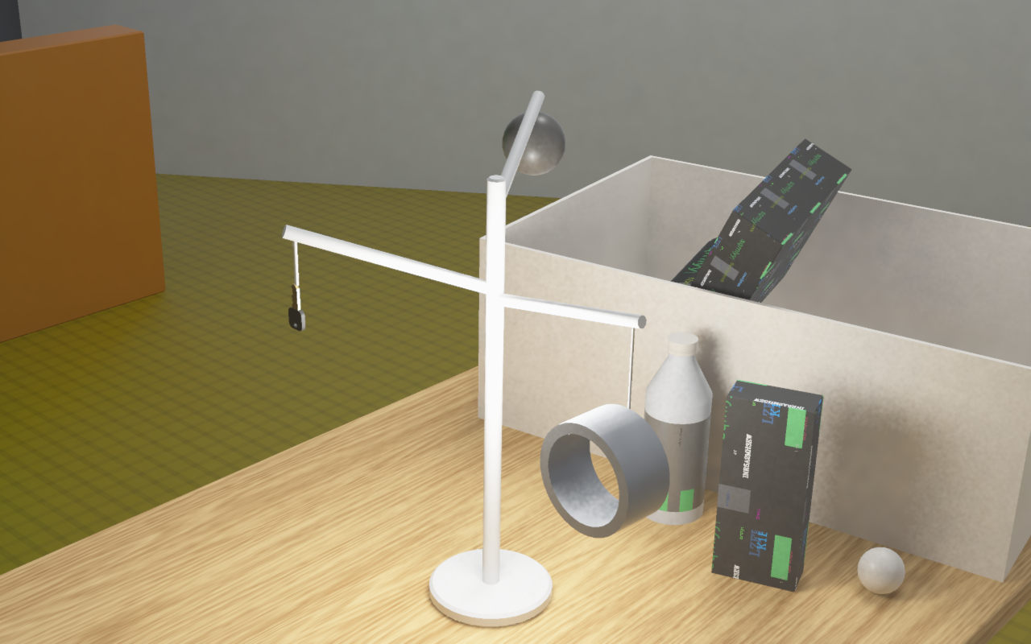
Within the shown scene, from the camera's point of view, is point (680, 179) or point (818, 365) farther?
point (680, 179)

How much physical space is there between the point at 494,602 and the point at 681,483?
0.807 ft

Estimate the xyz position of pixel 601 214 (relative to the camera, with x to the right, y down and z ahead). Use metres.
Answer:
(0.107, -0.135, 1.755)

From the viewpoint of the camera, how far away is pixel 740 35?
4.119 m

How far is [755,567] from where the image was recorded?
1310 mm

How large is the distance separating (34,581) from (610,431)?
588mm

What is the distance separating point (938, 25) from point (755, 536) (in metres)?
3.092

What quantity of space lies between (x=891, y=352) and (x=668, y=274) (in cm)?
59.7

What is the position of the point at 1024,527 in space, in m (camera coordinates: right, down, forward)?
(0.495, 0.200, 1.363)

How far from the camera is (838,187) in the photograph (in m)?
1.471

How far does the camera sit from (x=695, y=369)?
4.484 feet

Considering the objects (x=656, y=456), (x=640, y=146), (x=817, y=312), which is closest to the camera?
(x=656, y=456)

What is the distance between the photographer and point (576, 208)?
1.696 meters

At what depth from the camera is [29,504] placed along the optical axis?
2.619 m

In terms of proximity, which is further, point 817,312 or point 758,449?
point 817,312

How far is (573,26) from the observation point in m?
4.176

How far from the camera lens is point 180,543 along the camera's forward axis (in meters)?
1.361
